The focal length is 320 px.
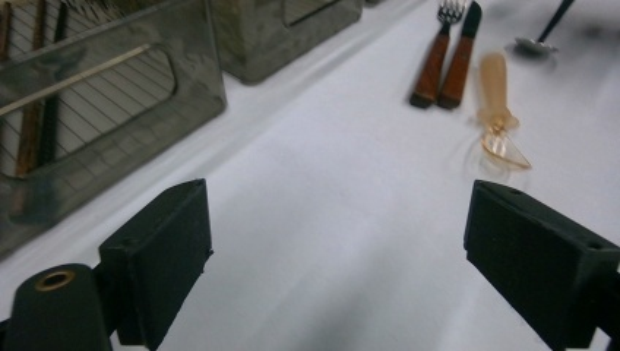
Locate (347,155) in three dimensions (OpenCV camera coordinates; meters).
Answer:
(0.023, -0.012, 0.196)

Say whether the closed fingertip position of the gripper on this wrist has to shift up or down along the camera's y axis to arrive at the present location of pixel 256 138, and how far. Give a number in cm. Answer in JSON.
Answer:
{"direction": "up", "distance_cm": 3.1}

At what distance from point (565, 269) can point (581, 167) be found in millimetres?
187

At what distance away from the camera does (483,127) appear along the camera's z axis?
218mm

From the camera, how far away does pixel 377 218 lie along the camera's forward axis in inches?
6.72

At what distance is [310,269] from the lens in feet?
0.50

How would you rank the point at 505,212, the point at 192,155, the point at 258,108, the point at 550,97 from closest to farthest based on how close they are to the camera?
1. the point at 505,212
2. the point at 192,155
3. the point at 258,108
4. the point at 550,97

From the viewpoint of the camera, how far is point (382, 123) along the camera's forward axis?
21.5 centimetres

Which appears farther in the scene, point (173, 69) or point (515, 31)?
point (515, 31)

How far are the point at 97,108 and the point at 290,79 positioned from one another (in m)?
0.13

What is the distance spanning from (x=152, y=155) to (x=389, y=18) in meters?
0.25

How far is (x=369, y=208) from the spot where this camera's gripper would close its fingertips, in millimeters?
66

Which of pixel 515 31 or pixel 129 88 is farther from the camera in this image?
pixel 515 31

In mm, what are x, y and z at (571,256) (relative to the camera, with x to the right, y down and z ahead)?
(52, 16, 63)

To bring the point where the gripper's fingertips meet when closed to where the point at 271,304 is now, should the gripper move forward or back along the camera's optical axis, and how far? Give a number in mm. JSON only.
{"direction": "forward", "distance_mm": 27}

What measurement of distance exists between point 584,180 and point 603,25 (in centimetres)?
24.1

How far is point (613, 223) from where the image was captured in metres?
0.18

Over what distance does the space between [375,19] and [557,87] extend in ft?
0.55

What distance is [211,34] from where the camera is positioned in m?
0.17

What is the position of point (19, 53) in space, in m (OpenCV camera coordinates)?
(-0.218, -0.092, 0.237)

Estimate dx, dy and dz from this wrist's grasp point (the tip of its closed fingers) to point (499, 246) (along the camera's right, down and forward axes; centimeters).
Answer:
(4.0, 1.1, -3.2)

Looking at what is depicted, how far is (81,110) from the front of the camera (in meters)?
0.20

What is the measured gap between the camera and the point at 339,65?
25.4 centimetres

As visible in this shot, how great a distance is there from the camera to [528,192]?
0.19 meters

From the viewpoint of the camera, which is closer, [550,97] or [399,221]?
[399,221]

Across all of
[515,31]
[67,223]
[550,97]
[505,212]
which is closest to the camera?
[505,212]

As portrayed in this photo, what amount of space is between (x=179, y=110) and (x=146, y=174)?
0.134ft
